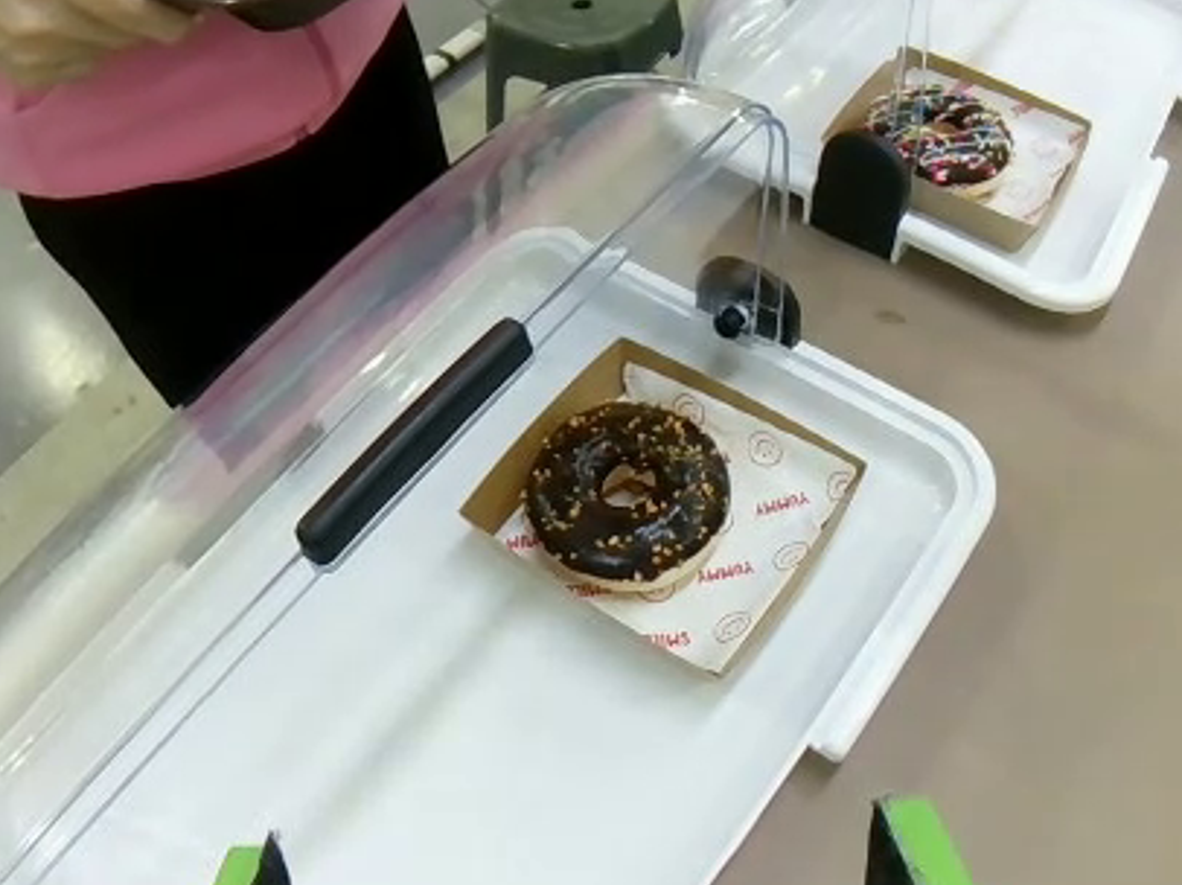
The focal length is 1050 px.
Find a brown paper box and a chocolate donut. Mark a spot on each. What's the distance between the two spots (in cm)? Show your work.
Brown paper box: pixel (490, 502), depth ≈ 48.3 cm
Chocolate donut: pixel (633, 452), depth ≈ 48.9 cm
Difference in the image plane ≈ 7.0 cm
Depth difference = 48.9 - 48.3 = 0.6 cm
Distance = √(difference in the image plane² + depth difference²) = √(7.0² + 0.6²) = 7.0 cm
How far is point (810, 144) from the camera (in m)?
0.60
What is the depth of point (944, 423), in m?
0.49
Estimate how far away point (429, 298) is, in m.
0.34
